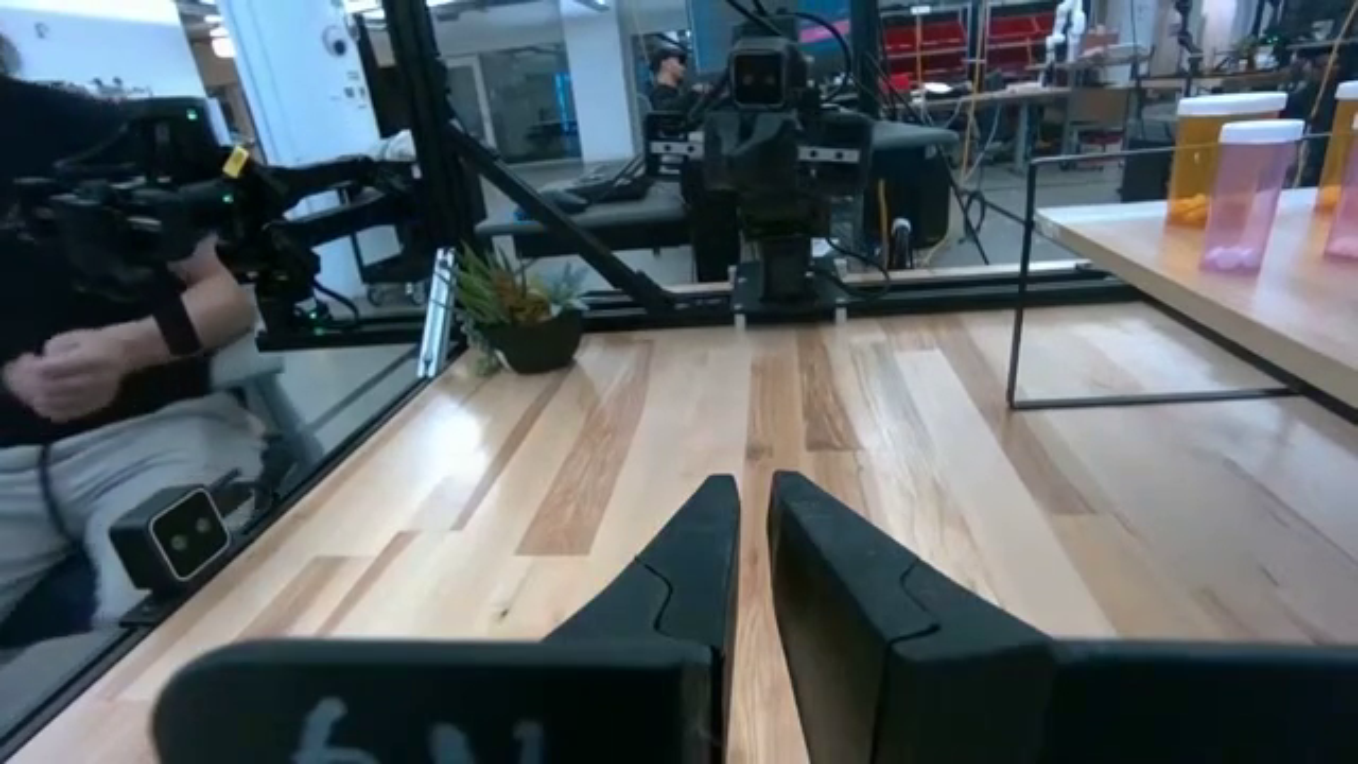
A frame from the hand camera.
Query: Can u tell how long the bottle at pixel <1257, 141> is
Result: 6 cm
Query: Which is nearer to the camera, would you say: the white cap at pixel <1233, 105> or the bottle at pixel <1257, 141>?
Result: the bottle
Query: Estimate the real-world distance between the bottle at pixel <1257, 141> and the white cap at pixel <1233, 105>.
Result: 10 cm
